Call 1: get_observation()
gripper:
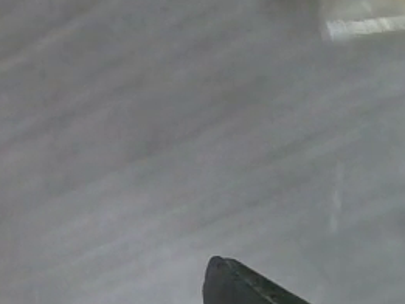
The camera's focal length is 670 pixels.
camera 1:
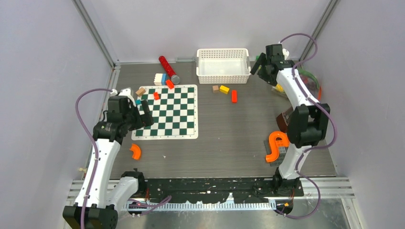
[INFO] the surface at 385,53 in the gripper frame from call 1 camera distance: 11.5 inches.
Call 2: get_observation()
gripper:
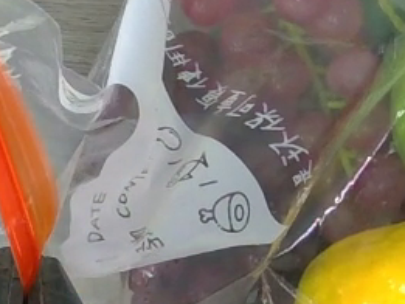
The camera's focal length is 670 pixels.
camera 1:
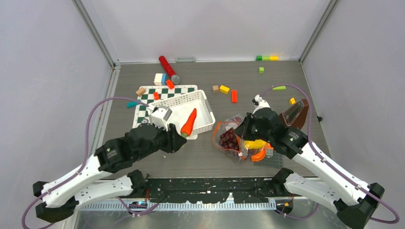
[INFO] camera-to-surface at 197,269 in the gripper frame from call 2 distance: 9.5 inches.
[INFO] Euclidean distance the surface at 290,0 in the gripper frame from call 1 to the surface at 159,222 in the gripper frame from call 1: 4.2 inches.
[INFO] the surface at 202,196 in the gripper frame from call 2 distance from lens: 9.5 inches.
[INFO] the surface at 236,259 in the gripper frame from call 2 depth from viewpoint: 9.7 inches.
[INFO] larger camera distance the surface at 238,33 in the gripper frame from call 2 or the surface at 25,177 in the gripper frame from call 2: The surface at 238,33 in the gripper frame from call 2.
